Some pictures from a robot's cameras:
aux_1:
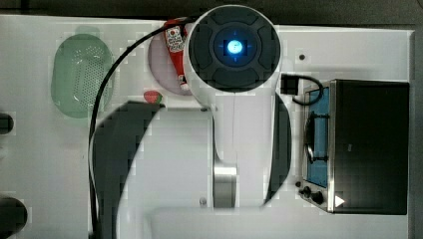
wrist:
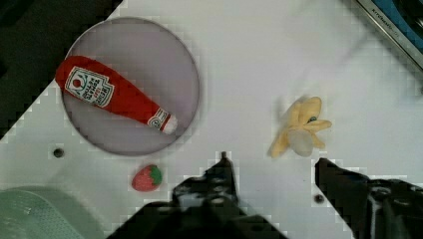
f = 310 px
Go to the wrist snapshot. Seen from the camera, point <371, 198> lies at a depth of 5 inches.
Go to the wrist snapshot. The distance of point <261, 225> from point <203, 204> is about 1 inch.
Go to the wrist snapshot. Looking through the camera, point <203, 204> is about 4 inches away.
